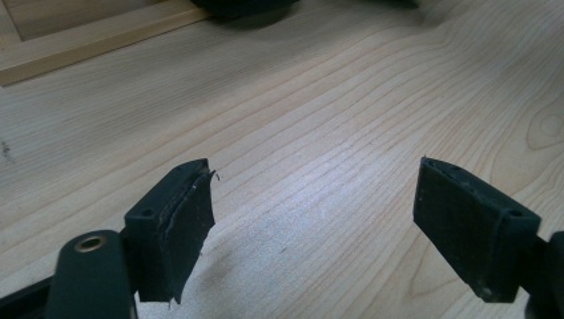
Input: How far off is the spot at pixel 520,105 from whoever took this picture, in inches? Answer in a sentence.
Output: The depth is 7.7 inches.
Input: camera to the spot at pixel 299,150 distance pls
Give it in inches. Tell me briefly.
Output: Roughly 6.3 inches from the viewpoint.
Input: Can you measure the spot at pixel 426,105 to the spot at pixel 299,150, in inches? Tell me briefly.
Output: Roughly 3.7 inches.
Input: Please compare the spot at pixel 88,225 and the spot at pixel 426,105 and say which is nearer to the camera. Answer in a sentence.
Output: It's the spot at pixel 88,225.
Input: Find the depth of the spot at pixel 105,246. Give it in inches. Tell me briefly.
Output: About 2.4 inches.
